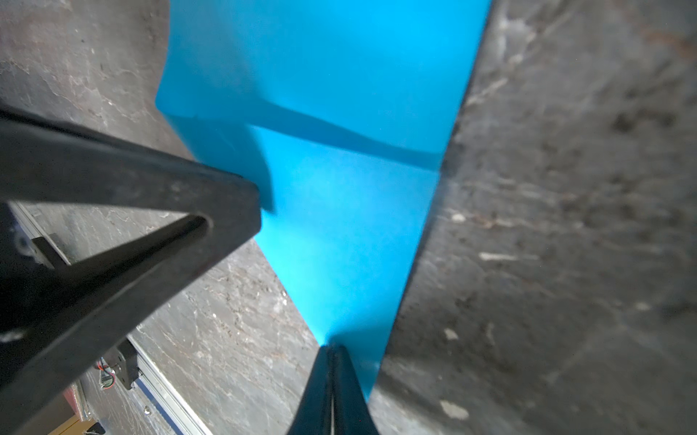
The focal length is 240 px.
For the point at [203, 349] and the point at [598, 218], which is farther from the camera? the point at [203, 349]
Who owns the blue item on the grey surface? I can't tell from the photo who owns it.
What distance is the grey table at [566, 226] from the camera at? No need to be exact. 0.05 m
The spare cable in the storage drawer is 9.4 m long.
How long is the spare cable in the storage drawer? It's 9.4 m long.
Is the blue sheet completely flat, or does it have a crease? It has a crease running across it.
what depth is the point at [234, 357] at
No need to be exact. 0.14 m
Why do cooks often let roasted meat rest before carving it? Resting helps the meat hold on to its juices when it is cut.
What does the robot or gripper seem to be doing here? It seems to be handling or folding a blue sheet on a grey surface.
